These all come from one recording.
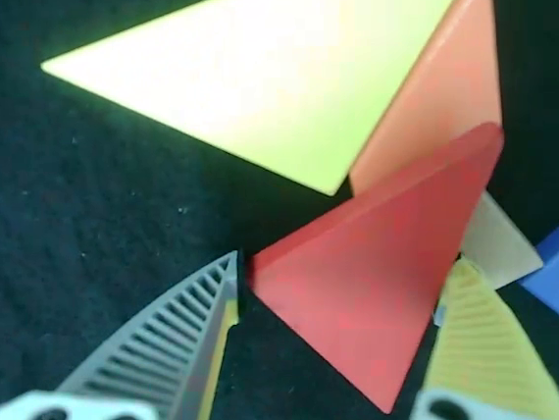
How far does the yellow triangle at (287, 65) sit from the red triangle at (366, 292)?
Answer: 5.7 centimeters
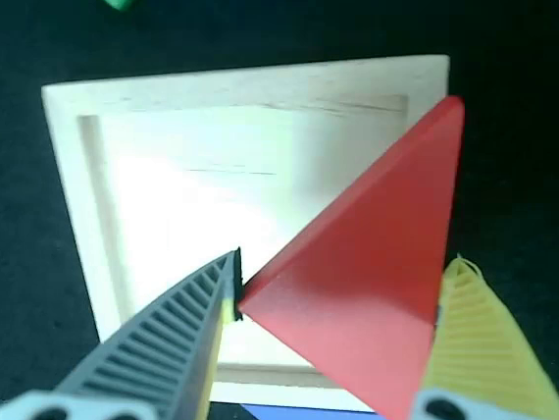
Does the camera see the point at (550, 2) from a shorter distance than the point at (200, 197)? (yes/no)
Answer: Yes
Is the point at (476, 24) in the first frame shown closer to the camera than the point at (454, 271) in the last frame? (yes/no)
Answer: Yes
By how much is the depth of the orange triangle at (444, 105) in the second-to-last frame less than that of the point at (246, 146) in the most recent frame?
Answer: 4.1 centimeters
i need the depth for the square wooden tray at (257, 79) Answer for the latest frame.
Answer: 13.1 centimeters
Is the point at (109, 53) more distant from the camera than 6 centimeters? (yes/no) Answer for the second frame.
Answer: Yes
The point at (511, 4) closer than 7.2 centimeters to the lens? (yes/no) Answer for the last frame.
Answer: No
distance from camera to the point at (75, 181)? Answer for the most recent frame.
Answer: 15.2 centimeters
